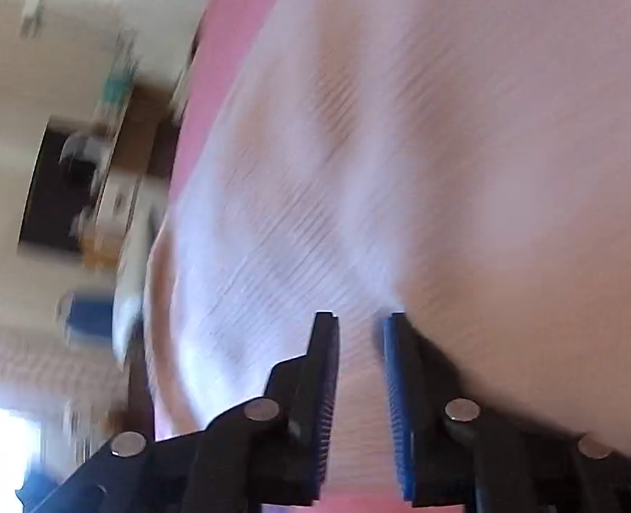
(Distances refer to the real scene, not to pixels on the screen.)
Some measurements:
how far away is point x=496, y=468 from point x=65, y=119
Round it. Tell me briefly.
distance from point x=65, y=119 to point x=496, y=468 is roughly 276 cm
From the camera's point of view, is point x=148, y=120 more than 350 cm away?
Nope
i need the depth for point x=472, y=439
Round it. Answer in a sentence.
Seen from the camera, point x=472, y=439 lies at a depth of 7 cm.
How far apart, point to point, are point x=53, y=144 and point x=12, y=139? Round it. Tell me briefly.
Straight-line distance, point x=53, y=144 to point x=12, y=139: 45 cm.
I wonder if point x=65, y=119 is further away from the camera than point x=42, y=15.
Yep
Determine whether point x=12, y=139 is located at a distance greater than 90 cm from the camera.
Yep
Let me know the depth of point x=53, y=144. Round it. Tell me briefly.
Along the camera's viewing axis, point x=53, y=144 is 202 cm out.
